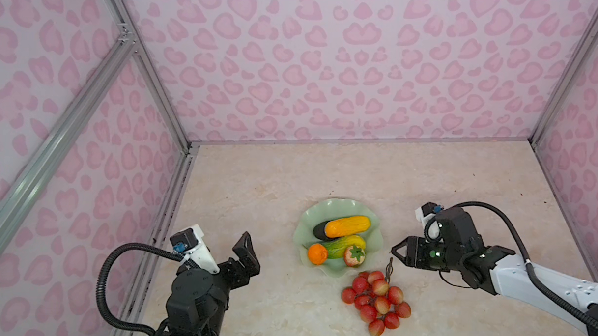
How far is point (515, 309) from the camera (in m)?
0.875
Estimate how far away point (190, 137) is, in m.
1.259
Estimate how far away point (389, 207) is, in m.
1.070
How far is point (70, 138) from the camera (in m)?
0.722
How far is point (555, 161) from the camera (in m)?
1.178
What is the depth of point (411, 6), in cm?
93.7
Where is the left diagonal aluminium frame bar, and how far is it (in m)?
(124, 46), 0.904 m
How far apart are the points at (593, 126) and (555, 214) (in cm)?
26.4
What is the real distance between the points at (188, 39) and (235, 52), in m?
0.124
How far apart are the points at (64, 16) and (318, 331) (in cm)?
86.6
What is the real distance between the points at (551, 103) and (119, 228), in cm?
128.7
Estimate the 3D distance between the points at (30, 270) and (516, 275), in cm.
85.4
